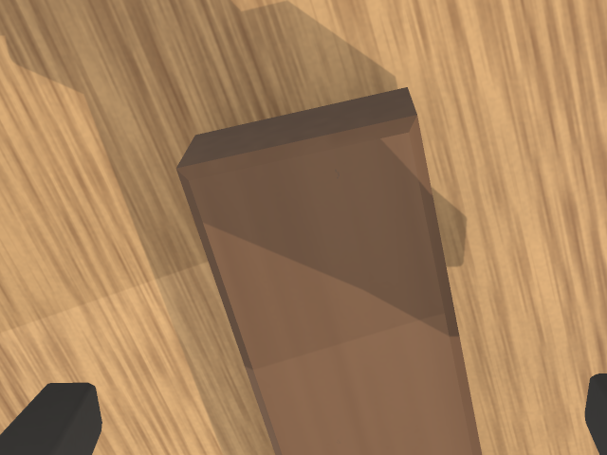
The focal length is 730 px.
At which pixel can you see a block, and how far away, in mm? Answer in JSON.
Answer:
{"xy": [336, 278], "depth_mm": 95}

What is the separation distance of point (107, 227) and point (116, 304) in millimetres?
14

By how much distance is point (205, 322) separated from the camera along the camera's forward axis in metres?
0.118

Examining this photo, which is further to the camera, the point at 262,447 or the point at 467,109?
the point at 262,447

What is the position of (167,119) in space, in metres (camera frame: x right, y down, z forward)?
(-0.019, -0.015, 0.103)

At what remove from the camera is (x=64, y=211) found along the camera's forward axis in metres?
0.110

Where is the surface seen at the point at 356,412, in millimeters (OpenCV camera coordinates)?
(8, 27, 104)

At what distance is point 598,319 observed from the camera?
11.4 centimetres

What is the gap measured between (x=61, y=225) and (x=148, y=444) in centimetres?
4.3

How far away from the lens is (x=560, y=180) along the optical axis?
105 millimetres

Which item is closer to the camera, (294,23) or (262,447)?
(294,23)

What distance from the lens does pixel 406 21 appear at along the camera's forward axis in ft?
0.316

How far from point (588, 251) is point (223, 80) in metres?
0.060

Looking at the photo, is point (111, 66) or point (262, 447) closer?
point (111, 66)

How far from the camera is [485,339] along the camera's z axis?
11.7cm

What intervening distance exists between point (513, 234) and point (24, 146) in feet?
0.239

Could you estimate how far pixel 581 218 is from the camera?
10.7 cm

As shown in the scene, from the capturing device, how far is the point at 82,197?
0.358 feet
